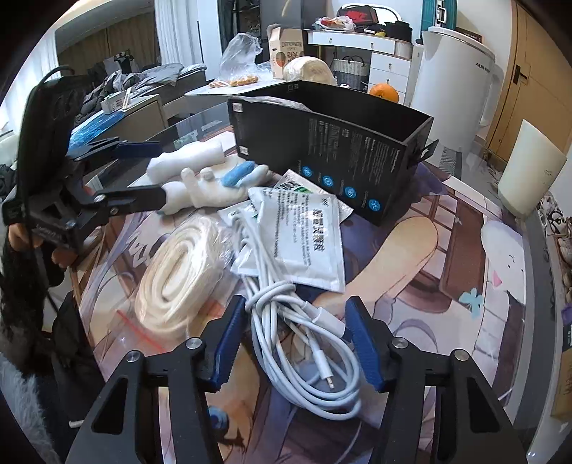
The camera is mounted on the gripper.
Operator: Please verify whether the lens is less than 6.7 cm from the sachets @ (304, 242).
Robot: no
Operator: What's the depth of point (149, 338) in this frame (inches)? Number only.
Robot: 4.3
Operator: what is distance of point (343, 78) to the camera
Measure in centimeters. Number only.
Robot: 159.0
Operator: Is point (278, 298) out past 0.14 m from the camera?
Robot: no
